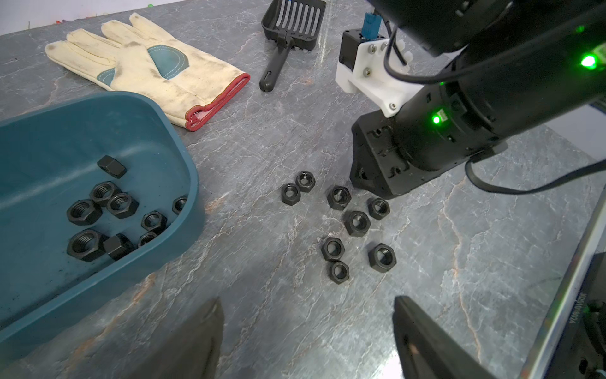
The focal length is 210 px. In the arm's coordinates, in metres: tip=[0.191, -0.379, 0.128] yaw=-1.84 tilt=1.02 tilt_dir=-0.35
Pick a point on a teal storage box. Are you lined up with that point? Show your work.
Teal storage box: pixel (55, 141)
Spot straight below the gripper: (288, 316)
Error right in the image ≈ -0.228 m
Error up in the image ≈ 0.133 m
Image right, in the arm's axes = (cos(yaw), sin(yaw)) = (cos(-1.84), sin(-1.84)) = (-0.266, -0.964)
Image up, in the arm's axes = (-sin(yaw), cos(yaw)) = (0.964, -0.266)
Move = error right × image right + error up × image up = -0.228 × (-0.266, -0.964) + 0.133 × (0.964, -0.266) = (0.189, 0.184) m
New position = tip + move = (0.191, -0.379) + (0.189, 0.184) = (0.380, -0.195) m
Length of the move = √(0.189² + 0.184²) = 0.264 m
Lined up (within 0.02 m)? 0.264 ≥ 0.02, so no
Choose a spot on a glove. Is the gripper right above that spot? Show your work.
Glove: pixel (142, 62)
Spot straight below the gripper: (288, 316)
Error right in the image ≈ -0.214 m
Error up in the image ≈ 0.282 m
Image right, in the arm's axes = (cos(yaw), sin(yaw)) = (cos(-1.84), sin(-1.84)) = (-0.266, -0.964)
Image up, in the arm's axes = (-sin(yaw), cos(yaw)) = (0.964, -0.266)
Move = error right × image right + error up × image up = -0.214 × (-0.266, -0.964) + 0.282 × (0.964, -0.266) = (0.329, 0.131) m
New position = tip + move = (0.191, -0.379) + (0.329, 0.131) = (0.520, -0.248) m
Length of the move = √(0.329² + 0.131²) = 0.354 m
Lined up (within 0.02 m)? 0.354 ≥ 0.02, so no
